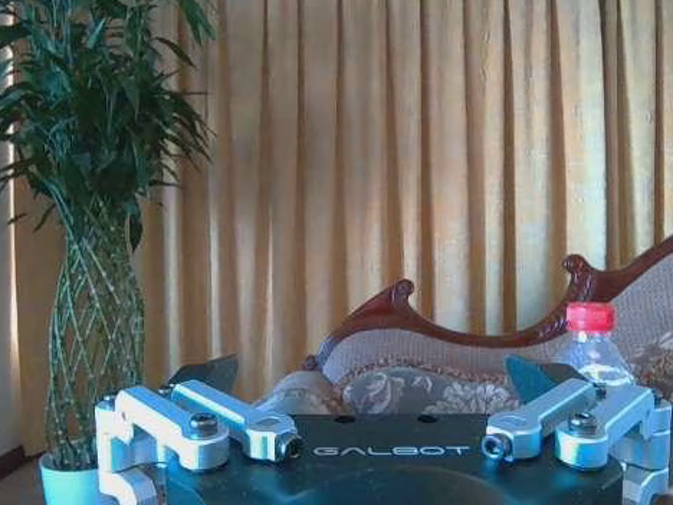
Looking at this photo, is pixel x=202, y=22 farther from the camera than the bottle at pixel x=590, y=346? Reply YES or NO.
YES
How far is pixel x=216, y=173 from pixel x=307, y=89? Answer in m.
0.548 meters
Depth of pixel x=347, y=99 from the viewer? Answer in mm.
2447 millimeters or so.
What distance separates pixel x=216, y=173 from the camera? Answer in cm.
Close to 253.4 centimeters.
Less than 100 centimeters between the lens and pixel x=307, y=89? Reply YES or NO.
NO
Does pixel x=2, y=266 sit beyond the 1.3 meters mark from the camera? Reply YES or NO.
YES
